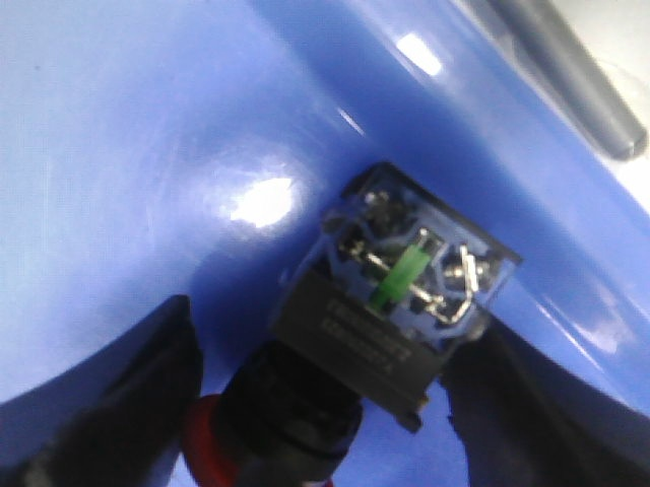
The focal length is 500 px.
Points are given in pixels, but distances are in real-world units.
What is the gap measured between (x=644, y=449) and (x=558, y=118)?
62mm

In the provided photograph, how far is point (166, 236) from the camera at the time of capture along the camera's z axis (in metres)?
0.123

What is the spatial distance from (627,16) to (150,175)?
0.117 meters

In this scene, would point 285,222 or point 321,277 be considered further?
point 285,222

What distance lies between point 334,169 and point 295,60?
0.027 metres

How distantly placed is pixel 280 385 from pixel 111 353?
3.2cm

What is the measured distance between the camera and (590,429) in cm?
6.9

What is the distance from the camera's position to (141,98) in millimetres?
118

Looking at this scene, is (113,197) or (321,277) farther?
(113,197)

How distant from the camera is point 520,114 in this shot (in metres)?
0.100

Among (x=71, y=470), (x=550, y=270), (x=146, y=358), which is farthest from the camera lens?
(x=550, y=270)

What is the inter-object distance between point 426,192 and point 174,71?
0.214ft

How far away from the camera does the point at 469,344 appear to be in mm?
102

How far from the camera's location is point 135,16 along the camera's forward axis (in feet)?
0.377

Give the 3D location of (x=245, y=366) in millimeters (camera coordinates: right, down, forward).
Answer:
(-17, 30, 104)

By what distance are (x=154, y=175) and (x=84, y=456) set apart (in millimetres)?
69

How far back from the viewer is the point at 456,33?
9.7 cm

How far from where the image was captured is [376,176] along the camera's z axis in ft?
0.324

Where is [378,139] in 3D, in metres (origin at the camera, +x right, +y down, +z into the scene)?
(0.012, -0.019, 0.116)

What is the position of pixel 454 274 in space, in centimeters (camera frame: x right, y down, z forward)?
(2.4, 1.0, 9.4)

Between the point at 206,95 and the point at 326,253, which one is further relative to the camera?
the point at 206,95

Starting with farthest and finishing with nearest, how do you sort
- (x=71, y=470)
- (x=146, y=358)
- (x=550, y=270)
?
(x=550, y=270)
(x=146, y=358)
(x=71, y=470)

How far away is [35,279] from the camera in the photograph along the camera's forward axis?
125 mm
